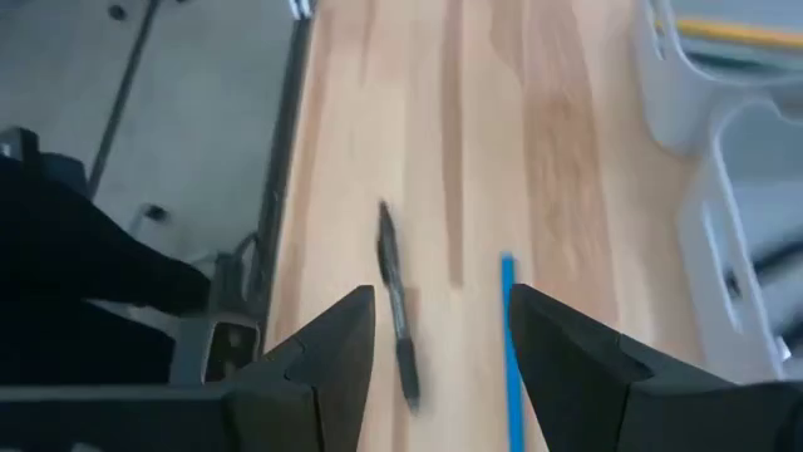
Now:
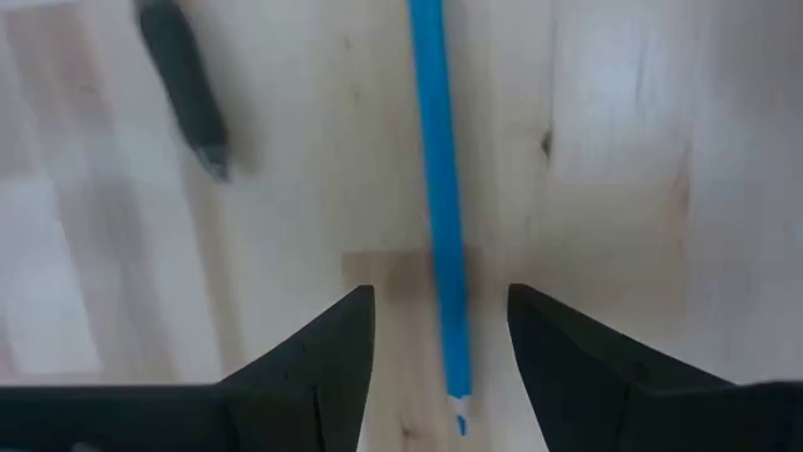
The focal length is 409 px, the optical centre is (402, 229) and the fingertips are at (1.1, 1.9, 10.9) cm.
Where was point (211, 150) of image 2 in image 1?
[413, 400]
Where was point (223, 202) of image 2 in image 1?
[412, 430]
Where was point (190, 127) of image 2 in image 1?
[408, 388]
